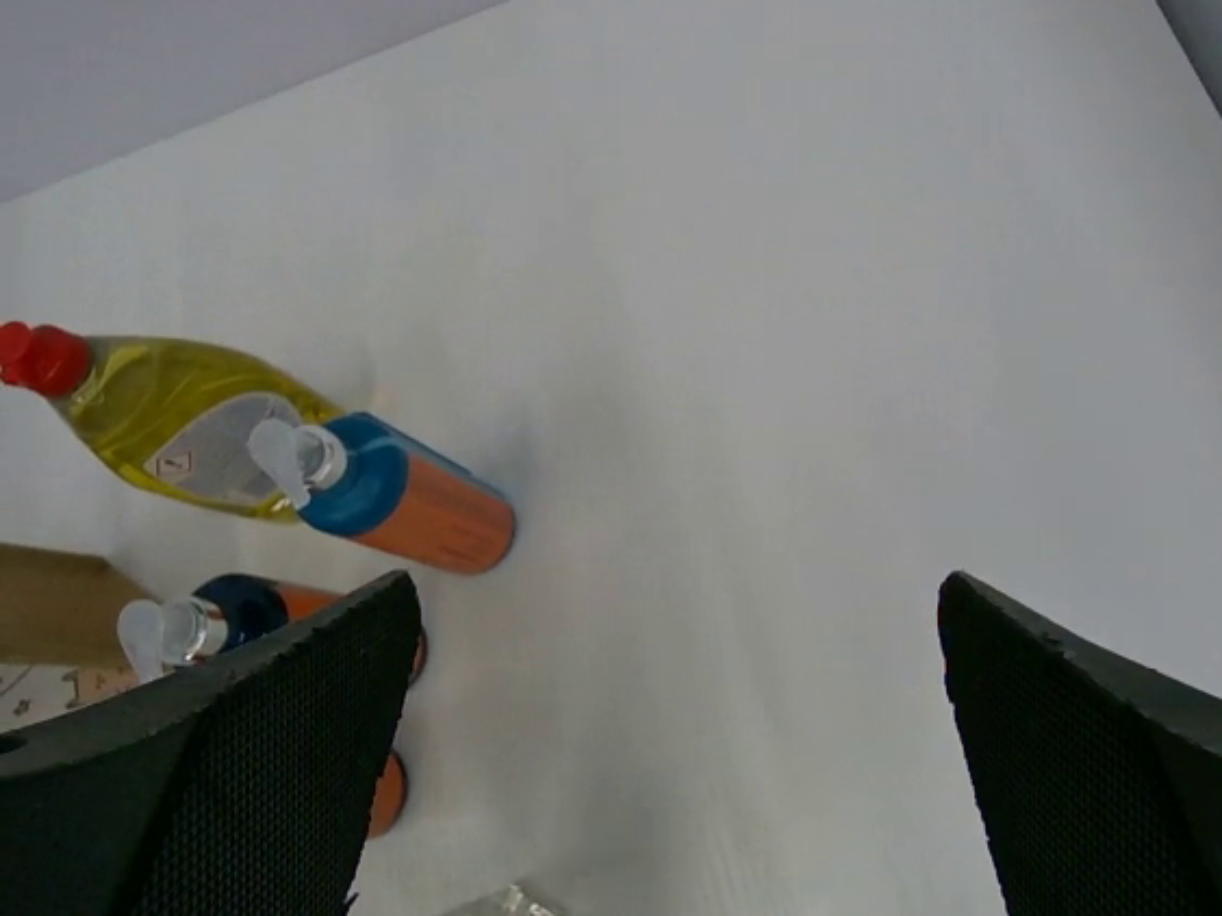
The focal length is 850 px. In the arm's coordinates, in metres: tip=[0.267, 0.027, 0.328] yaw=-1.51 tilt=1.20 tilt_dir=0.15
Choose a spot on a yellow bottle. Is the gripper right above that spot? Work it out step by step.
Yellow bottle: pixel (166, 406)
Where the gripper would land: (817, 691)
Offset right in the image ≈ -0.296 m
Offset up in the image ≈ 0.126 m
Image right, in the arm's axes = (cos(yaw), sin(yaw)) = (cos(-1.51), sin(-1.51)) = (0.061, -0.998)
Image up, in the arm's axes = (-sin(yaw), cos(yaw)) = (0.998, 0.061)
Move = offset right × image right + offset up × image up = -0.296 × (0.061, -0.998) + 0.126 × (0.998, 0.061) = (0.108, 0.303) m
New position = tip + move = (0.267, 0.027) + (0.108, 0.303) = (0.375, 0.330) m
Length of the move = √(0.108² + 0.303²) = 0.322 m
Lined up (within 0.02 m)? 0.322 ≥ 0.02, so no
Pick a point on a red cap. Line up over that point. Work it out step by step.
Red cap: pixel (46, 361)
Where the gripper would land: (817, 691)
Offset right in the image ≈ -0.305 m
Offset up in the image ≈ 0.126 m
Image right, in the arm's axes = (cos(yaw), sin(yaw)) = (cos(-1.51), sin(-1.51)) = (0.061, -0.998)
Image up, in the arm's axes = (-sin(yaw), cos(yaw)) = (0.998, 0.061)
Move = offset right × image right + offset up × image up = -0.305 × (0.061, -0.998) + 0.126 × (0.998, 0.061) = (0.107, 0.312) m
New position = tip + move = (0.267, 0.027) + (0.107, 0.312) = (0.374, 0.339) m
Length of the move = √(0.107² + 0.312²) = 0.330 m
Lined up before moving (within 0.02 m)? 0.330 ≥ 0.02, so no
